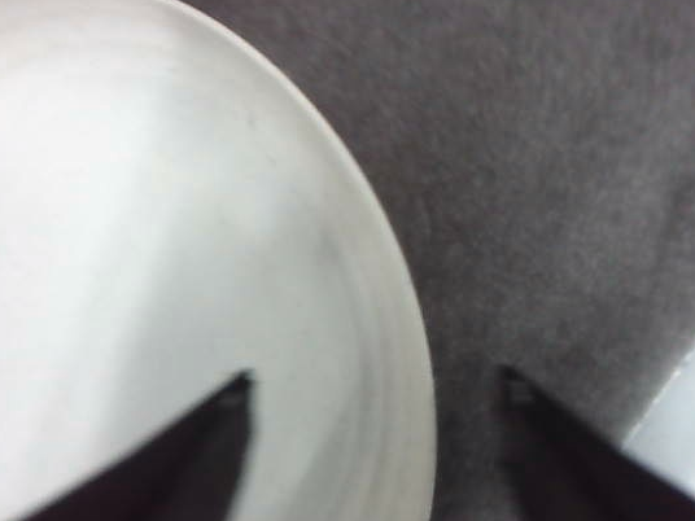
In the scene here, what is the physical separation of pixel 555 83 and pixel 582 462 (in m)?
0.081

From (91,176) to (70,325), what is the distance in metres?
0.045

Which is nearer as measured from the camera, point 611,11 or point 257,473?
point 611,11

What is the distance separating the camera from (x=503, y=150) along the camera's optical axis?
0.435 ft

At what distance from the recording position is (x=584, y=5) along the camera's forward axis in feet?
0.403

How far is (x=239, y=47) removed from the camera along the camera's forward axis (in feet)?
0.473

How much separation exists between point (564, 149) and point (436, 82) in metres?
0.033

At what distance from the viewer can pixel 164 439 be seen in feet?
0.309

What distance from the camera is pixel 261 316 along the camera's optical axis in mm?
156

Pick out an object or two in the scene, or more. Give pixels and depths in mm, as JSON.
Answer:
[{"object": "white plate", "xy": [139, 257], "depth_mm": 169}]

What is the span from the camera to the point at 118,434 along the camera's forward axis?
178 mm

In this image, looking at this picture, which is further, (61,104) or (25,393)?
(25,393)

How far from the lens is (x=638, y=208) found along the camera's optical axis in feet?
0.408

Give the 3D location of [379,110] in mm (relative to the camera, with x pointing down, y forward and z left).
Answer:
(-36, 141, -8)

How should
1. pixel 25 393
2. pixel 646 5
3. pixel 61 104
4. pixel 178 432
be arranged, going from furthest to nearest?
pixel 25 393 > pixel 61 104 > pixel 646 5 > pixel 178 432

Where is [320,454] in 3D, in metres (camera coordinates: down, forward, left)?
(0.049, 0.151, 0.007)

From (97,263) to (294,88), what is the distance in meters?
0.078

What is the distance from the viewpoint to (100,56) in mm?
161
